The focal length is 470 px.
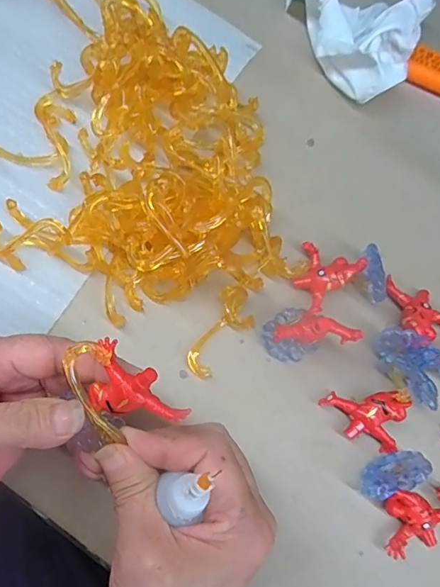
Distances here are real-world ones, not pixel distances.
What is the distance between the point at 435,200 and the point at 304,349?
0.143 meters

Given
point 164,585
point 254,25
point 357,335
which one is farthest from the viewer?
point 254,25

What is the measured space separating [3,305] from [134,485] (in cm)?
15.1

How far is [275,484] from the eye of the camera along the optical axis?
272mm

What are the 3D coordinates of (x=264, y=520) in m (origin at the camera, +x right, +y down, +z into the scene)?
(0.019, 0.097, 0.194)

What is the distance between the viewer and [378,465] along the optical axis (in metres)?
0.272

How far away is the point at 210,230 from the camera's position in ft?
0.935

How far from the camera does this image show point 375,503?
271mm

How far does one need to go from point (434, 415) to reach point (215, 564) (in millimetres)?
178

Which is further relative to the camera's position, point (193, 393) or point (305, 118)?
point (305, 118)

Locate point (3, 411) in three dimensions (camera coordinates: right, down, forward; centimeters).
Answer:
(-9.3, 5.0, 19.0)

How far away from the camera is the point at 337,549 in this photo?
0.863 ft

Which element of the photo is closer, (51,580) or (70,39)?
(51,580)

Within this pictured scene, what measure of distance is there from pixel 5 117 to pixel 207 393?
22.5cm

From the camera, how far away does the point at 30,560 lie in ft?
0.933

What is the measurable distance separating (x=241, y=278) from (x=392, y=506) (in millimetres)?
157

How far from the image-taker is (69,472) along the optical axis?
268 millimetres

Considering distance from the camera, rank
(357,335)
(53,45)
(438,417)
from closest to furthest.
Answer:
(357,335) < (438,417) < (53,45)

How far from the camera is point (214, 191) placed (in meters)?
0.291

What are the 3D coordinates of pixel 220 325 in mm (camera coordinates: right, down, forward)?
(0, 21, 297)

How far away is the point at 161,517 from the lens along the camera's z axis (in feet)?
0.627

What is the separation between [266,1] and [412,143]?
15.1 centimetres

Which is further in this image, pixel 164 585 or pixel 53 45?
pixel 53 45
